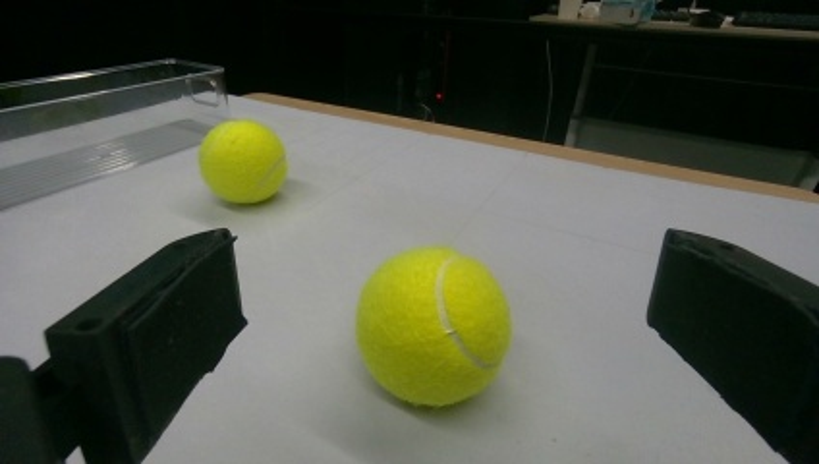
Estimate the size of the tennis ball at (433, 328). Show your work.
Physical size ≈ 6.2 cm
Opposite edges: (433, 246), (433, 405)
Size in pixels = 405 - 246 = 159 px
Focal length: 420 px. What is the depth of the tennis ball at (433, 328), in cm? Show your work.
Distance from the camera = focal length × physical size / size in pixels = 420 × 6.2 / 159 = 16.4 cm
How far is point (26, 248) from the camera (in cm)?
28.1
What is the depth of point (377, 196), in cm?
35.8
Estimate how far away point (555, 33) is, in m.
1.023
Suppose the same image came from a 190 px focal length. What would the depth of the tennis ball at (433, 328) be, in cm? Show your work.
Distance from the camera = focal length × physical size / size in pixels = 190 × 6.2 / 159 = 7.4 cm
